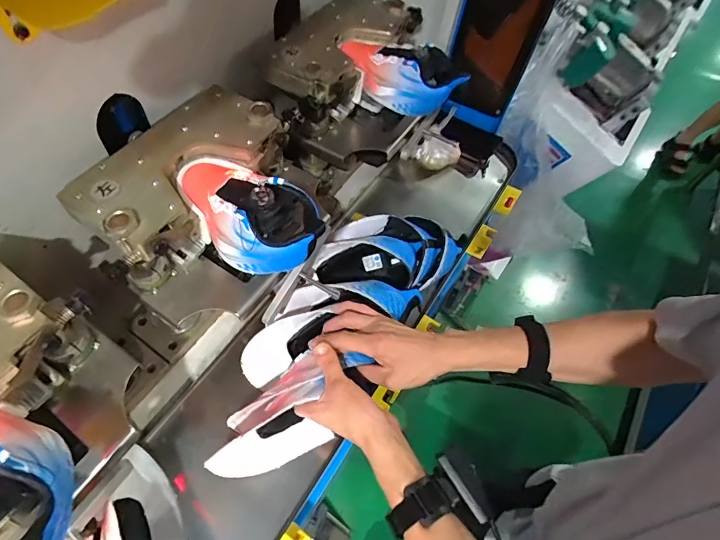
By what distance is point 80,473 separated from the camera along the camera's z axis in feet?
1.283

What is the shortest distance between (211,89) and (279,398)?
456 mm

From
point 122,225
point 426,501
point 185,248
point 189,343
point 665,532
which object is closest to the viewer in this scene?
point 665,532

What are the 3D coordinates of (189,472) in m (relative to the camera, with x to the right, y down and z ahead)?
(-0.233, 0.276, 0.532)

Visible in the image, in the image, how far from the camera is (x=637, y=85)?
112.0cm

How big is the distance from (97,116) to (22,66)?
0.313 feet

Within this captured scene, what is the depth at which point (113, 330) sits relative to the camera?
600mm

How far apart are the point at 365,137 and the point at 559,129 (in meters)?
0.618

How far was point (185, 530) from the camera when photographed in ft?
1.640

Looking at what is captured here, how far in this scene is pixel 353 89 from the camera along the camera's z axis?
0.719m

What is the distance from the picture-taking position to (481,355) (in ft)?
1.610

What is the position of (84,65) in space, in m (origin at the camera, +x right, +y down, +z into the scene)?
(-0.342, -0.254, 0.470)

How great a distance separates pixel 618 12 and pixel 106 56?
3.966ft

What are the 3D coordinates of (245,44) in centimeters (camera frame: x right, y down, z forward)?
(-21.1, -40.9, 72.3)

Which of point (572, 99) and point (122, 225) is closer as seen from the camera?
point (122, 225)

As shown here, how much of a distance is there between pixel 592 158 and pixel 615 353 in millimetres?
879

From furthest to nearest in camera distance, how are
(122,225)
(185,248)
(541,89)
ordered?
(541,89) → (185,248) → (122,225)

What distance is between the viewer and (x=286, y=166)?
65.7 centimetres

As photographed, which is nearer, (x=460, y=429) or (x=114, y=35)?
(x=114, y=35)

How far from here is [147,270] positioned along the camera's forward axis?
19.88 inches

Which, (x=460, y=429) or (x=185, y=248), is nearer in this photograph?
(x=185, y=248)

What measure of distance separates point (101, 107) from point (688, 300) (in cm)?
70.2

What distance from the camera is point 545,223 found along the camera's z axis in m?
1.275
